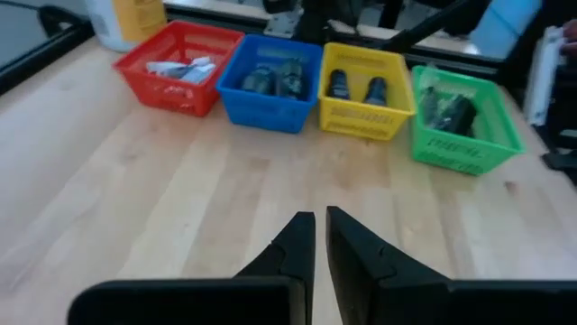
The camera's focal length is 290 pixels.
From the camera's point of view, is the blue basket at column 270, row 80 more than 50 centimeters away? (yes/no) No.
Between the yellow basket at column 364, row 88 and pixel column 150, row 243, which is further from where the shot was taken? The yellow basket at column 364, row 88 lies farther out.
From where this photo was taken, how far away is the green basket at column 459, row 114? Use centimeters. Roughly 38 centimeters from the viewpoint.
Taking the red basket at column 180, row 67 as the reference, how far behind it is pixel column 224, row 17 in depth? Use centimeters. Just about 16 centimeters.
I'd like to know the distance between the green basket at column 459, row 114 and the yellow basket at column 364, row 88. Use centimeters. The distance is about 13 centimeters.
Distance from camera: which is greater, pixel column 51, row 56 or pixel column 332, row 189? The more distant is pixel column 51, row 56.
